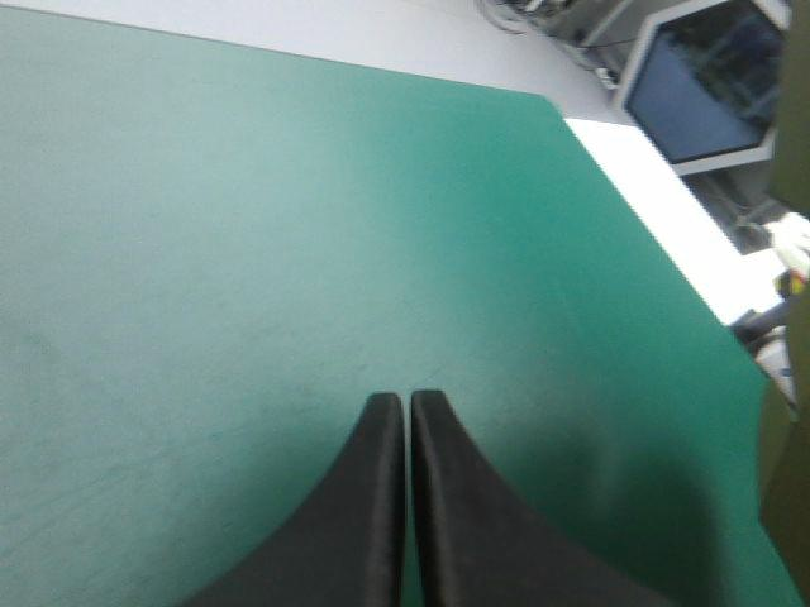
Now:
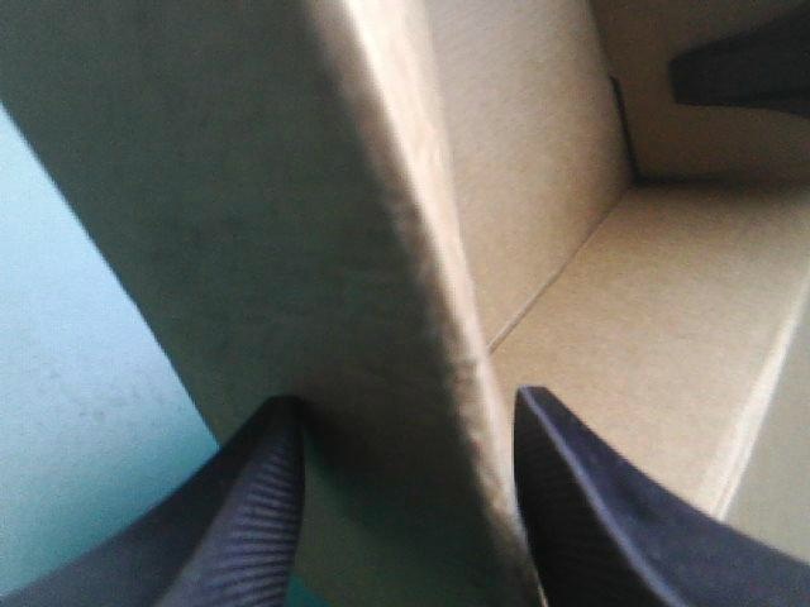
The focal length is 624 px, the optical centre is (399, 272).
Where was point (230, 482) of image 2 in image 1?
on the gripper
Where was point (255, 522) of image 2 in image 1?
on the gripper
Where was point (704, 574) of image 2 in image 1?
on the gripper
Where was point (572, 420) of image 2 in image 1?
on the gripper
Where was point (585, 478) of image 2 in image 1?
on the gripper
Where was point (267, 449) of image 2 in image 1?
on the gripper
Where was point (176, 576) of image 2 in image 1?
on the gripper
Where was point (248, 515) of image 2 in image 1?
on the gripper
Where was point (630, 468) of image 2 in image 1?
on the gripper
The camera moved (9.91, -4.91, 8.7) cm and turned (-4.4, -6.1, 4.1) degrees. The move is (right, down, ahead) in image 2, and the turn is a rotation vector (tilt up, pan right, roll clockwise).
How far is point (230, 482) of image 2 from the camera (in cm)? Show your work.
In image 1: it moves with the camera, so can't triangulate
Depth ≈ 8.5 cm
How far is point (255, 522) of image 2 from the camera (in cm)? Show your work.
In image 1: it moves with the camera, so can't triangulate
Depth ≈ 8.7 cm
